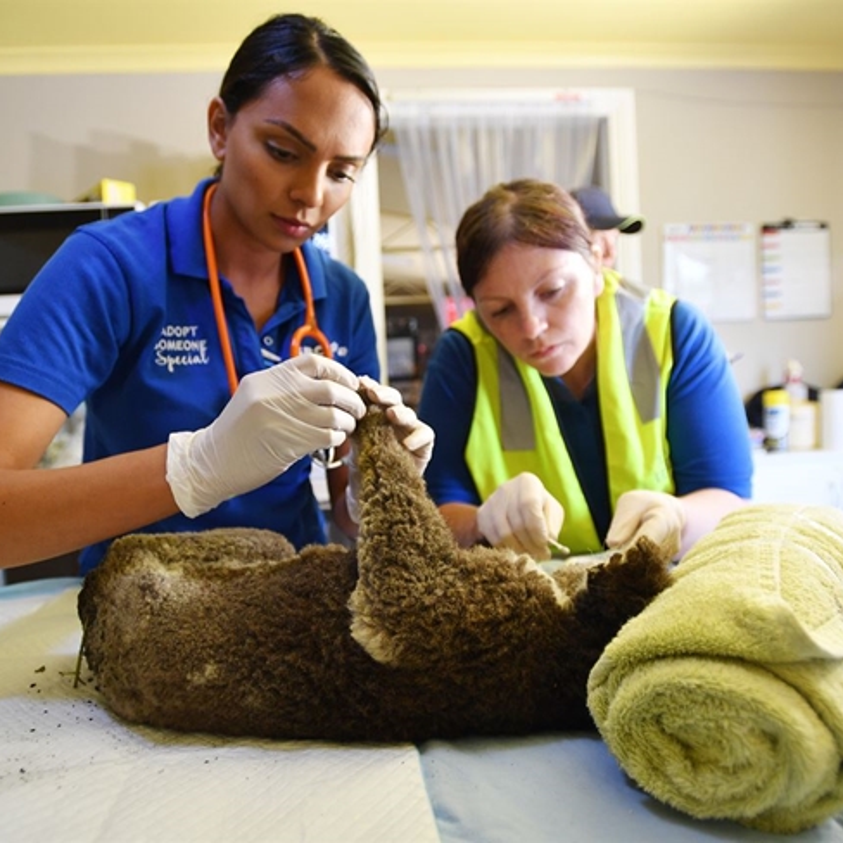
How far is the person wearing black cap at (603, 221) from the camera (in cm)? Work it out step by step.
Endpoints: (572, 190), (633, 235)
True size ~ 19.1 cm
Size in pixels = sqrt((633 - 572)**2 + (235 - 190)**2) = 76 px
Focal length ~ 660 px
Distance = focal length * true size / size in pixels = 660 * 19.1 / 76 = 165.9 cm
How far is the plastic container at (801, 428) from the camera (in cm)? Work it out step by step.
Endpoints: (804, 400), (804, 450)
True size ~ 20.0 cm
Size in pixels = 450 - 400 = 50 px
Distance = focal length * true size / size in pixels = 660 * 20.0 / 50 = 264.0 cm
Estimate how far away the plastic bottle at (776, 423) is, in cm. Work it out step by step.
Endpoints: (775, 388), (777, 451)
True size ~ 24.9 cm
Size in pixels = sqrt((777 - 775)**2 + (451 - 388)**2) = 63 px
Distance = focal length * true size / size in pixels = 660 * 24.9 / 63 = 260.9 cm
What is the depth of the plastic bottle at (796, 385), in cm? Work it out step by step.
Endpoints: (789, 359), (799, 404)
True size ~ 19.7 cm
Size in pixels = sqrt((799 - 789)**2 + (404 - 359)**2) = 46 px
Distance = focal length * true size / size in pixels = 660 * 19.7 / 46 = 282.7 cm
